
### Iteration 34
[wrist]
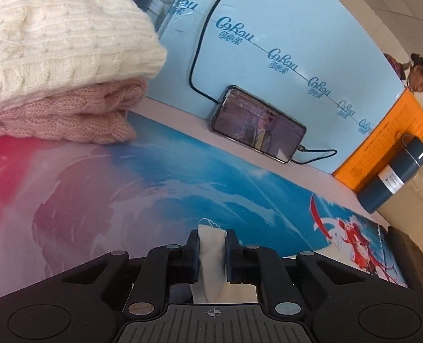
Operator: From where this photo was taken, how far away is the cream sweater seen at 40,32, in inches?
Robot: 5.2 inches, roughly.

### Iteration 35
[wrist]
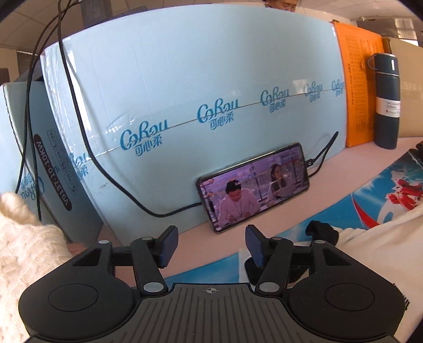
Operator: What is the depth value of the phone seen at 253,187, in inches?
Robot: 10.0 inches or so.
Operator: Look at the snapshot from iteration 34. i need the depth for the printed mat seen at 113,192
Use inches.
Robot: The printed mat seen at 113,192 sits about 7.4 inches away.
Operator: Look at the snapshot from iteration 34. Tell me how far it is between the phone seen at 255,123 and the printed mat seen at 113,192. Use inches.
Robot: Roughly 10.1 inches.
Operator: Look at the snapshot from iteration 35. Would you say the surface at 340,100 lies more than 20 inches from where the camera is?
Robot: no
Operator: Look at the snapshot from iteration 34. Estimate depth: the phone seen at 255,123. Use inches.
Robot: It's about 14.9 inches away.
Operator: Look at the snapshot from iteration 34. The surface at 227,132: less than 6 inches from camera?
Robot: no
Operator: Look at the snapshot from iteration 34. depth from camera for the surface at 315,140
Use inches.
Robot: Around 17.8 inches.
